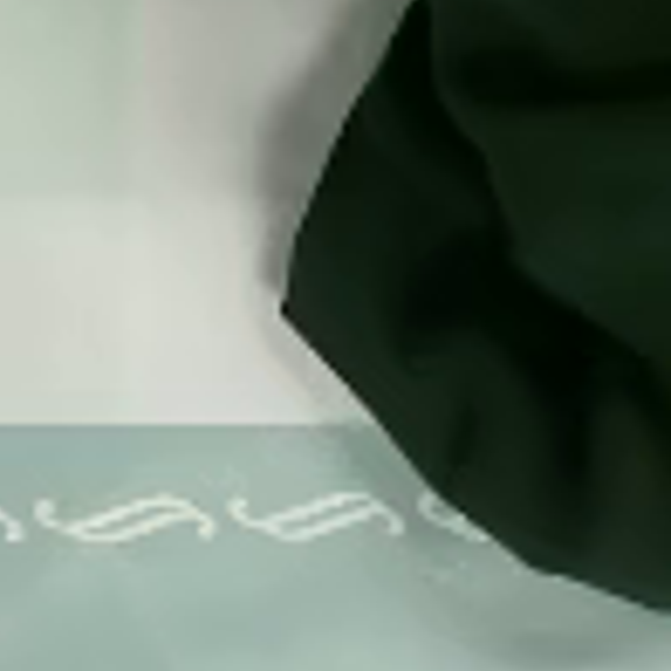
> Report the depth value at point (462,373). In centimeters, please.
28.0 cm or so.
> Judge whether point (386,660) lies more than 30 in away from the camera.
no
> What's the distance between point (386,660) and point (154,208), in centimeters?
About 11.0 cm, straight-line.
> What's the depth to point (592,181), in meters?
Roughly 0.243 m from the viewpoint.
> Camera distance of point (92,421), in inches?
Maybe 11.7 in.
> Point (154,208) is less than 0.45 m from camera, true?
yes
